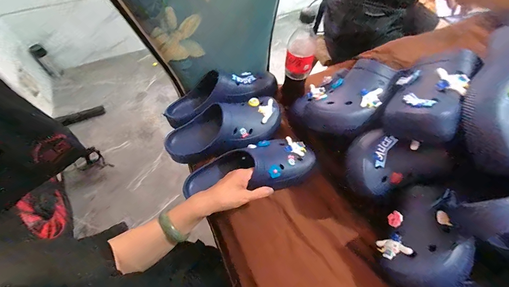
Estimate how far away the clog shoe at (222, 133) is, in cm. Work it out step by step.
Edge pixels: (164, 147), (280, 108)
Real size parallel to the image plane ≈ 27.7 cm
Size in pixels = √((280 − 164)² + (147 − 108)²) = 122 px
Focal length ≈ 240 px
Distance = focal length × real size / size in pixels = 240 × 27.7 / 122 = 54.5 cm
